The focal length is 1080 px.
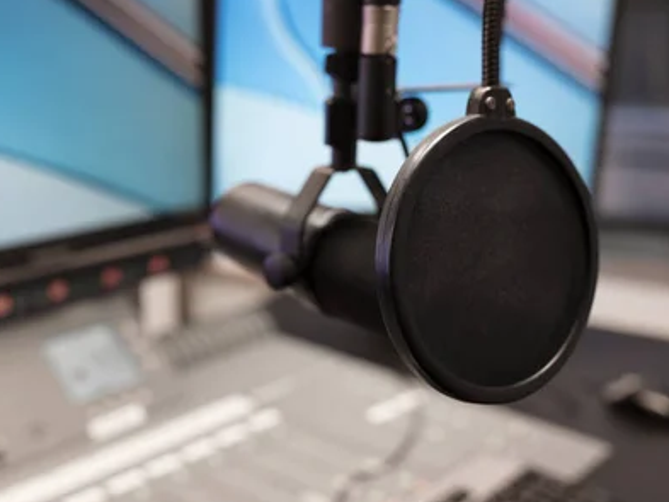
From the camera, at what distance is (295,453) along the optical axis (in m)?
1.17

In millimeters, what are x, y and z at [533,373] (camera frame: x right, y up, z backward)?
(114, -70, -621)

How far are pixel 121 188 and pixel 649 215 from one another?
1285 mm

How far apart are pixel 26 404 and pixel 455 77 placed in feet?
1.99

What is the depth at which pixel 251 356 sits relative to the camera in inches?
56.9

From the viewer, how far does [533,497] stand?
3.49 feet

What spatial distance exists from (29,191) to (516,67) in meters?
0.64

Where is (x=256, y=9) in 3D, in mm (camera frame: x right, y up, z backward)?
(-97, 300, -1340)

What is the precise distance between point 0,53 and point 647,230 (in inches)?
56.7

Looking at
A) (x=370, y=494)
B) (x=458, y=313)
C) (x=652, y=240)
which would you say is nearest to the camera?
(x=458, y=313)

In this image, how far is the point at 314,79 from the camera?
133cm

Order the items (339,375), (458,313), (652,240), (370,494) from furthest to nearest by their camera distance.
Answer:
(652,240) > (339,375) > (370,494) > (458,313)

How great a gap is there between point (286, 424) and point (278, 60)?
45 cm

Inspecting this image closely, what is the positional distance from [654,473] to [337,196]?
0.51 m

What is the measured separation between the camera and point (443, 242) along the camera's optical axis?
1.93ft

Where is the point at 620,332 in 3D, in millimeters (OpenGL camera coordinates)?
(433, -124, -1647)

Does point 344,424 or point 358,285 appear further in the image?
point 344,424

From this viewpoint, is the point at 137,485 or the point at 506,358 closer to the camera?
the point at 506,358

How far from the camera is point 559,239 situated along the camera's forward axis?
633mm

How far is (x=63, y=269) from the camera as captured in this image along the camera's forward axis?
124 centimetres

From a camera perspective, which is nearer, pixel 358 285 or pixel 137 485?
pixel 358 285

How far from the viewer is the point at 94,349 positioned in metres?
1.28

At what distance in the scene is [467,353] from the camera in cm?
60
